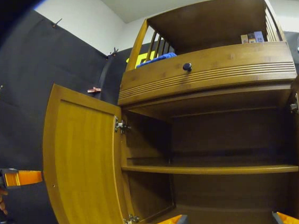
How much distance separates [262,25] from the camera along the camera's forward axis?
65.5 cm

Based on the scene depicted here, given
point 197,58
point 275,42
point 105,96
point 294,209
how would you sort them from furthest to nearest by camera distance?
point 105,96 > point 197,58 > point 275,42 > point 294,209

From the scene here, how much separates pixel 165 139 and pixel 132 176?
28.1 cm

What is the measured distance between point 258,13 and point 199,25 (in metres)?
0.31

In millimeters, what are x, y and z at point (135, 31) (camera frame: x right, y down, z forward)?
(-242, -913, 1572)

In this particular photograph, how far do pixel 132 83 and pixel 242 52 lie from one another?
1.237 ft

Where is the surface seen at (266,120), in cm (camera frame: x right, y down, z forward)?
(49.3, 3.1, 60.2)

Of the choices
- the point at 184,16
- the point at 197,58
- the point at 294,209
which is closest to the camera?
the point at 294,209

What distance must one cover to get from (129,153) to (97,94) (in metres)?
0.84

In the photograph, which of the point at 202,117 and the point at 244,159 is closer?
the point at 244,159

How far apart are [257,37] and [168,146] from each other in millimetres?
735

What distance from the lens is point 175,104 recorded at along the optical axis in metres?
0.55

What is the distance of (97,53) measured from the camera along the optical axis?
1.35 meters

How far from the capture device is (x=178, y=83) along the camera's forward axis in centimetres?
49.4

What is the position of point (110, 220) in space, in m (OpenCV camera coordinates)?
(-0.179, 0.383, 0.470)

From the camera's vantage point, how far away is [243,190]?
1.981 feet

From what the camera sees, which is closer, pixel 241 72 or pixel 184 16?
pixel 241 72

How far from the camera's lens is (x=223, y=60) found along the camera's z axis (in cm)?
42.8

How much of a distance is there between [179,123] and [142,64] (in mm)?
382

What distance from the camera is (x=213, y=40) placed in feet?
2.95

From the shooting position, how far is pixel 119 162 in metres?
0.58

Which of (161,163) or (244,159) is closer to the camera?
(244,159)

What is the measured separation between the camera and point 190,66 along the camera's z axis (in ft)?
1.53
